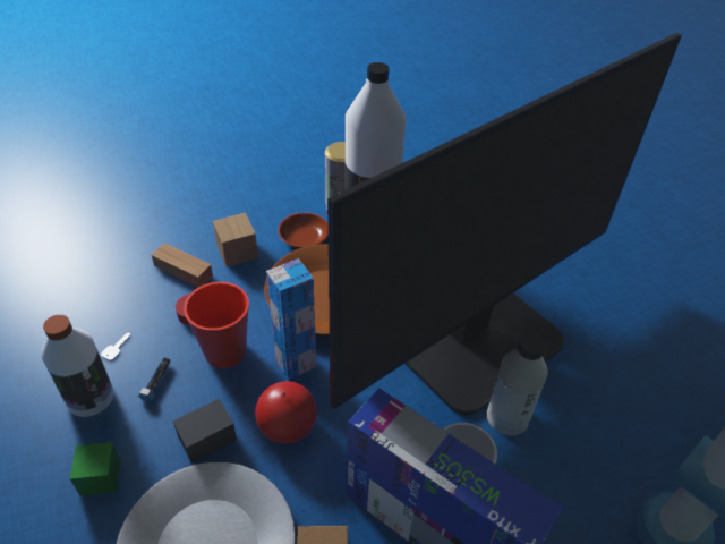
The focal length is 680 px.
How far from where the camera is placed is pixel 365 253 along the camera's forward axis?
663 mm

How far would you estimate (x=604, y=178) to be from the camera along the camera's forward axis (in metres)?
0.926

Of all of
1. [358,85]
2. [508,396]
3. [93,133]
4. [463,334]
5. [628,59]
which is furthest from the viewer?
[358,85]

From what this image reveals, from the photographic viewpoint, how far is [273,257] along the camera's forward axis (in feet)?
3.631

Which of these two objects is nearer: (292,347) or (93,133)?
(292,347)

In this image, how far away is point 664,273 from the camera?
1.105 metres

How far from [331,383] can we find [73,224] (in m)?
0.617

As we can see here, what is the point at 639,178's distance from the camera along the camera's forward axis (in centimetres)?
128.0

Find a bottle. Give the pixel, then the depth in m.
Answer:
(518,387), 0.814 m

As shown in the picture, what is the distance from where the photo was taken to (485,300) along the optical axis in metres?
0.914

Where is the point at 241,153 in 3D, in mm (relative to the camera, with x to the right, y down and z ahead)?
(-232, -227, 1301)

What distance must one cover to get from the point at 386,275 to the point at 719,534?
1.677 ft

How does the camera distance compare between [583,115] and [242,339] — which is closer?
[583,115]

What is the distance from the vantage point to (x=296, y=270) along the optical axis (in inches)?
32.81

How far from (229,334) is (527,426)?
16.17 inches

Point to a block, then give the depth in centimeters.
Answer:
(181, 265), 105.2 centimeters

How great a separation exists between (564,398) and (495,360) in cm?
10.5

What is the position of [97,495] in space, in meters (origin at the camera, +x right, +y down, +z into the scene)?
(-0.319, 0.270, 0.817)

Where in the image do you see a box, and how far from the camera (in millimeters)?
(292, 317), 855 millimeters

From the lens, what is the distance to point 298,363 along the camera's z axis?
3.038 feet

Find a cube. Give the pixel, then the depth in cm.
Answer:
[236, 239], 105.8 cm
